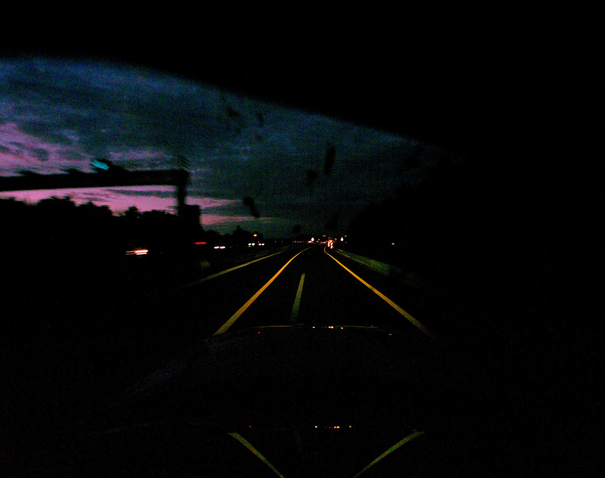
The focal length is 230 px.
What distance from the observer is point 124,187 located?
17.7m

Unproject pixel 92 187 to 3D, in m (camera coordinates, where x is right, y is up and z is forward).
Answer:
(-16.36, 3.81, 17.27)

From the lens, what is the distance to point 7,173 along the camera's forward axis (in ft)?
59.5

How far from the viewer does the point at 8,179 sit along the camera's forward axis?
17248mm

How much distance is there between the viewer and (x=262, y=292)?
263 inches

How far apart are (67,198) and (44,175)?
42697mm

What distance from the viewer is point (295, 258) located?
19832mm

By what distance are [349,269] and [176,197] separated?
1371 centimetres

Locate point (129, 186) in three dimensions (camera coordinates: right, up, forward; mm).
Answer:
(-13854, 3915, 17678)

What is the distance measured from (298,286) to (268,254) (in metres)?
17.6

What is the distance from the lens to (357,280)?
8.64m

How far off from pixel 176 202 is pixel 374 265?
48.1 feet

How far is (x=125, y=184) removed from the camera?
17040 millimetres

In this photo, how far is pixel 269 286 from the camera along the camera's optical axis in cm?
742

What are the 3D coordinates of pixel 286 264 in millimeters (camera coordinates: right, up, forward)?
(-1334, -1697, 14511)

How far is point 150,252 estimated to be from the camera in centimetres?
3221

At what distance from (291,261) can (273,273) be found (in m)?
5.62
